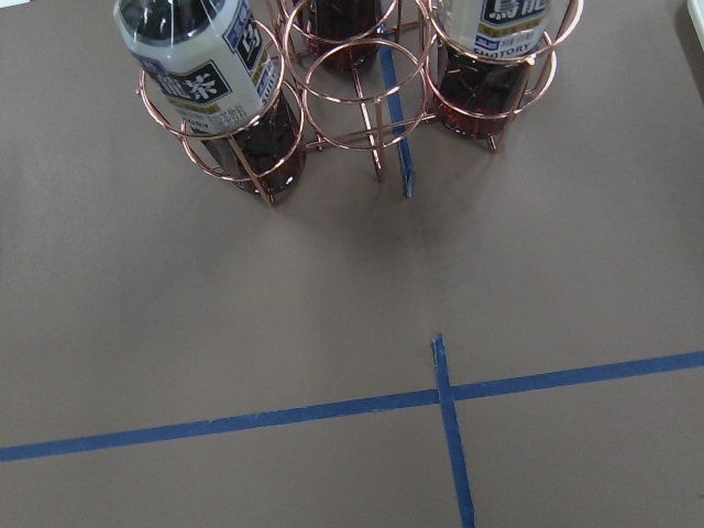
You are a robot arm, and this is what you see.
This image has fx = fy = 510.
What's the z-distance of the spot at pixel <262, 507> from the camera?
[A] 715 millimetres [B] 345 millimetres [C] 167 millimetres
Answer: [B]
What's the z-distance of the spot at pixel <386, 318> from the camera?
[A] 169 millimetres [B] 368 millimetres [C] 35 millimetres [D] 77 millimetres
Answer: [B]
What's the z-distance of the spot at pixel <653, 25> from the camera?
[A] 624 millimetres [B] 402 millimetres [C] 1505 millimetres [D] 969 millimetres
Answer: [B]
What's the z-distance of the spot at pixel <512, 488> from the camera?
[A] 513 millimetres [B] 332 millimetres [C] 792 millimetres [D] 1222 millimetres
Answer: [B]
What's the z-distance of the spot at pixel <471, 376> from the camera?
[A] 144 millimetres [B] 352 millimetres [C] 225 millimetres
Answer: [B]
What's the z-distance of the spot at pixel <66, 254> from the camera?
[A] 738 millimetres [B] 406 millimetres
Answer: [B]
